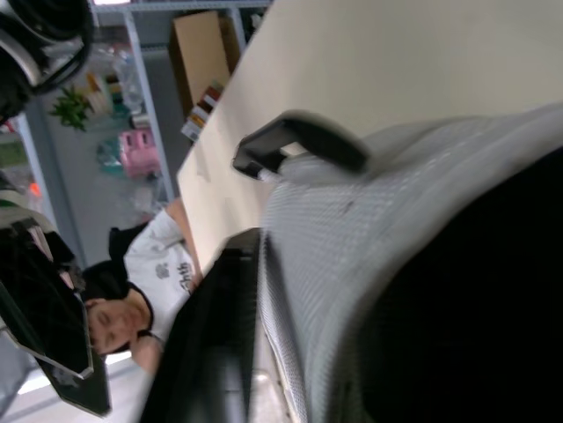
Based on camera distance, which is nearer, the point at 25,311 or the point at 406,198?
the point at 406,198

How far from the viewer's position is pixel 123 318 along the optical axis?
1016 millimetres

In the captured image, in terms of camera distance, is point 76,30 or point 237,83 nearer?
point 76,30

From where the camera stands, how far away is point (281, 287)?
0.082 meters

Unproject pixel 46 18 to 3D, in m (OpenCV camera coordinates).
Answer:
(-0.153, -0.125, 0.220)

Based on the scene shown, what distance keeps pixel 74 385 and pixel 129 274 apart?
105.0 centimetres

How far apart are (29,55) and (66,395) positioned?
0.231 m

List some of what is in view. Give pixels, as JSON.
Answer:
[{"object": "mesh", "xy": [396, 229]}]

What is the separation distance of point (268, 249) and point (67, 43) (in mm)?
255

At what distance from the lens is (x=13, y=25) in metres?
0.228

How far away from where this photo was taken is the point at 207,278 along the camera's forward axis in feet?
0.234

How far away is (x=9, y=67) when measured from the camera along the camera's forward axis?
0.768ft

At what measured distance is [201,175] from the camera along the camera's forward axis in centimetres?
59.9

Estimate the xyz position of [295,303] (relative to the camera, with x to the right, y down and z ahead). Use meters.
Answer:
(0.003, 0.020, 0.075)

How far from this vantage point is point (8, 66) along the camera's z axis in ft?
0.766

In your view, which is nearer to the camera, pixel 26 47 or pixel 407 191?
pixel 407 191

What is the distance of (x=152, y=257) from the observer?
3.499 ft

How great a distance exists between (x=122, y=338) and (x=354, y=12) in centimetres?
106.3
